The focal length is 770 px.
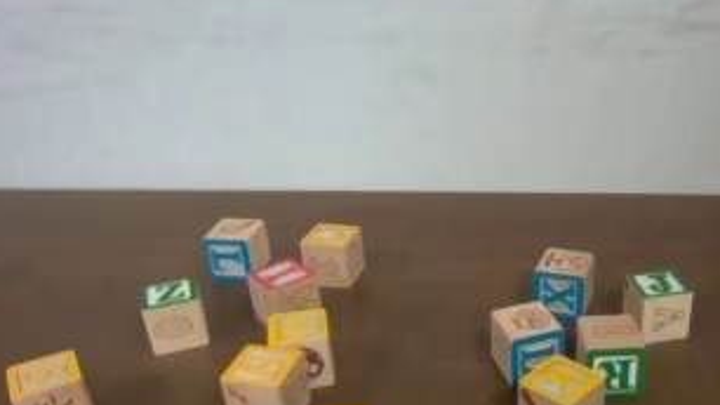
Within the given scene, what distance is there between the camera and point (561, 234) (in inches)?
21.75

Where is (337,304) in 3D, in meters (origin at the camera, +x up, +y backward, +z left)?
(-0.065, -0.492, 0.013)

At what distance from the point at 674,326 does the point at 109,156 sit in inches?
19.22

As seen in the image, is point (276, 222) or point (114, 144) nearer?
point (276, 222)

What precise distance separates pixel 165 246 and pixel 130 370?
0.525 ft

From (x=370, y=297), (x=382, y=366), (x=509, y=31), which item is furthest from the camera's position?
(x=509, y=31)

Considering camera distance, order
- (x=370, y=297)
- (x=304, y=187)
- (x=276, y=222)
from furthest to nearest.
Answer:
1. (x=304, y=187)
2. (x=276, y=222)
3. (x=370, y=297)

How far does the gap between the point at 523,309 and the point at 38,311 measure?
31.3cm

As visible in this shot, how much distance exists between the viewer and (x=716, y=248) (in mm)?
509

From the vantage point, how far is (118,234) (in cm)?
62.2

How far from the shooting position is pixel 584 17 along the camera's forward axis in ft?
1.836

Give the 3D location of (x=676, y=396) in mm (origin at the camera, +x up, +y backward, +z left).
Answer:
(-100, -369, -164)

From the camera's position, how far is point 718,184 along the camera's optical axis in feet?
1.922

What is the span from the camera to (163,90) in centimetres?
66.1

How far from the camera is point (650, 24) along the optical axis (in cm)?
55.0

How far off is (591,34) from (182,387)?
0.375 m

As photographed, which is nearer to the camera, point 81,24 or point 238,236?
point 238,236

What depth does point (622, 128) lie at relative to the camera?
23.07 inches

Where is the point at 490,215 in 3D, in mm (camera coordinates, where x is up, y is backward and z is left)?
(-10, -594, -103)

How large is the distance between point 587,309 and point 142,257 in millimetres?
320

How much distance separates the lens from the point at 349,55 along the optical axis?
61.4cm

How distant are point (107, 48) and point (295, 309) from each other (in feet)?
0.996

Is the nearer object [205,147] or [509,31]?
[509,31]
